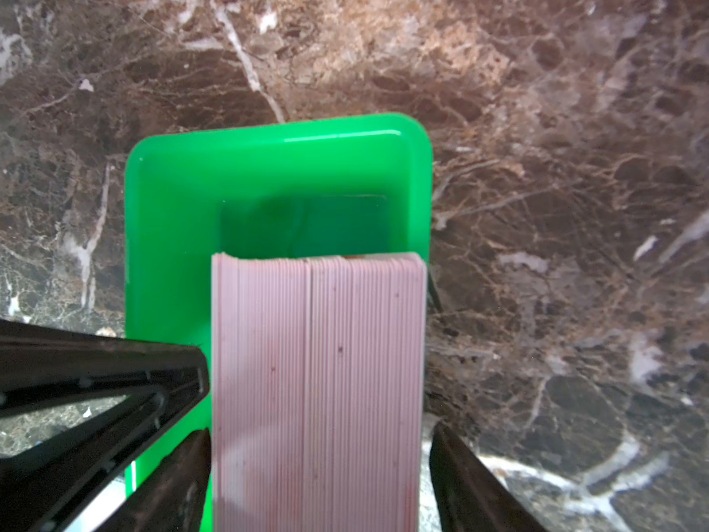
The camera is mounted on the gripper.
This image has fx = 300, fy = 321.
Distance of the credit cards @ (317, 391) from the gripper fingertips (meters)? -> 0.030
